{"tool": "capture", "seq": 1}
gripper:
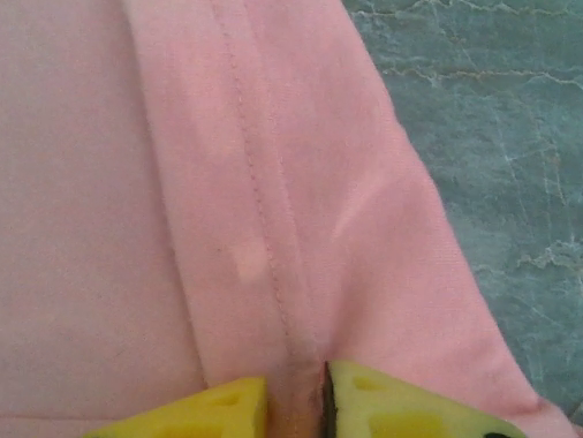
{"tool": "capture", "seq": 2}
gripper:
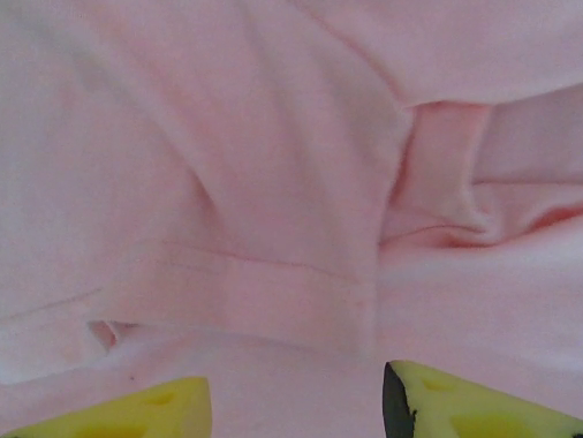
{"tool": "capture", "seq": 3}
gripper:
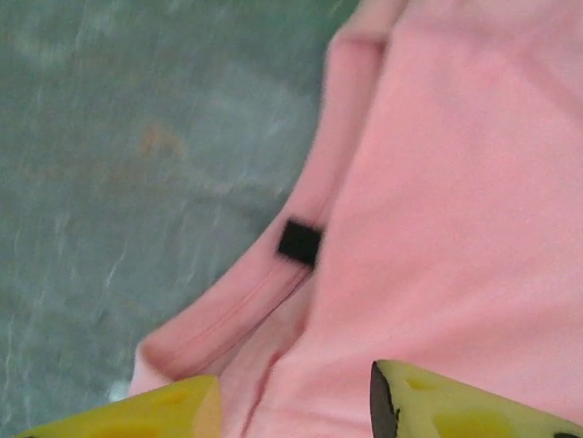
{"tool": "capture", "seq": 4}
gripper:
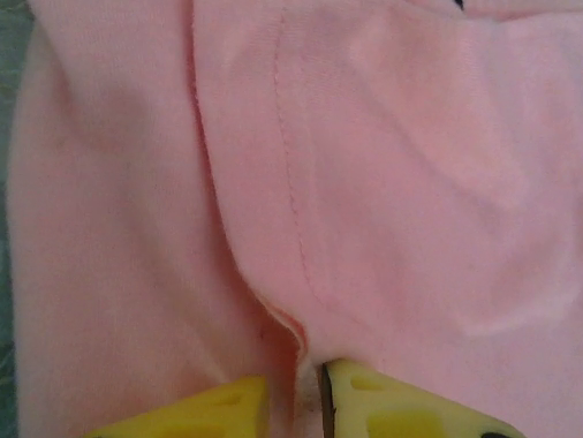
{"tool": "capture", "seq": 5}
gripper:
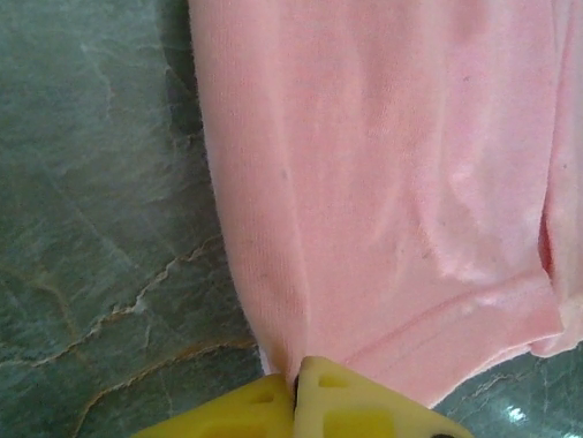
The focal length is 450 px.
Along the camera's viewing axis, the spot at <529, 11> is 12.9 cm out.
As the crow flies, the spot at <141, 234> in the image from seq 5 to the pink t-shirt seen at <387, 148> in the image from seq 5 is 6.1 cm.
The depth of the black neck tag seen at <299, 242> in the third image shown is 17.3 cm.
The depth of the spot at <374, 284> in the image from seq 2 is 15.0 cm.
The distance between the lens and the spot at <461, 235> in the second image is 14.1 cm.
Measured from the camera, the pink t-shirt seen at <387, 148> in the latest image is 11.1 cm away.
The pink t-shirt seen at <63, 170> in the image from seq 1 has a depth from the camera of 9.0 cm.
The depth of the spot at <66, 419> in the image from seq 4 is 8.3 cm.
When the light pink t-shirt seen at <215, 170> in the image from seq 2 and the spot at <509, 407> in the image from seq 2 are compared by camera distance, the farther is the light pink t-shirt seen at <215, 170> in the image from seq 2.
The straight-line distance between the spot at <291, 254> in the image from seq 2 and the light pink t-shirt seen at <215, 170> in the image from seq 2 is 3.7 cm.
